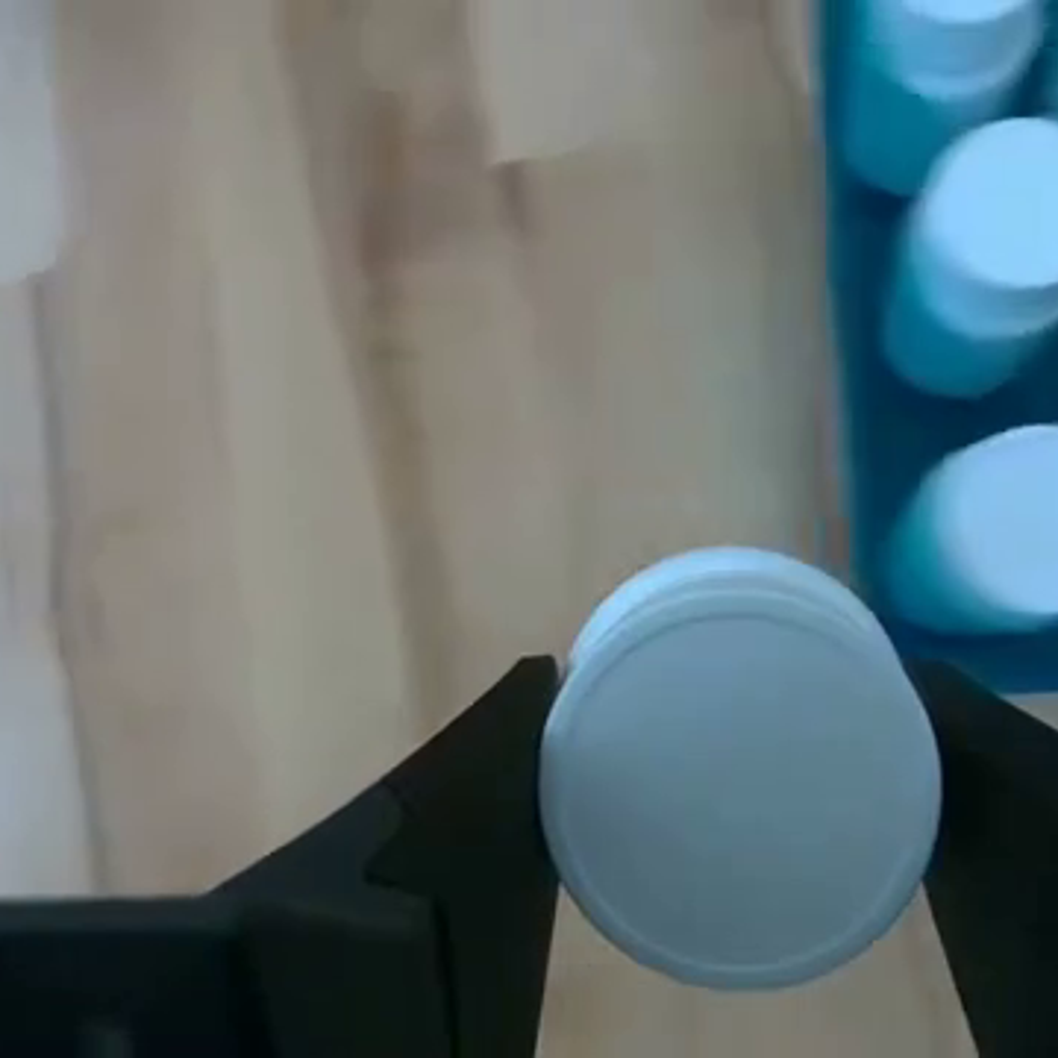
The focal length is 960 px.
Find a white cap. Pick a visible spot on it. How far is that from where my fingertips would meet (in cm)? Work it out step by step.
Where the fingertips would meet: pixel (733, 703), depth ≈ 11.0 cm
White cap: pixel (739, 750), depth ≈ 8.9 cm
Ahead = object depth - fingertip depth = 8.9 - 11.0 = -2.1 cm
Right of the fingertips ≈ -0.1 cm
Down from the fingertips ≈ 0.1 cm
Straight-line distance = sqrt(ahead^2 + right^2 + down^2) = sqrt((-2.1)^2 + (-0.1)^2 + 0.1^2) = 2.1 cm
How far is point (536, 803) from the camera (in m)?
0.085
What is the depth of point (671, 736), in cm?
8.9
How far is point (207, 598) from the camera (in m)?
0.272
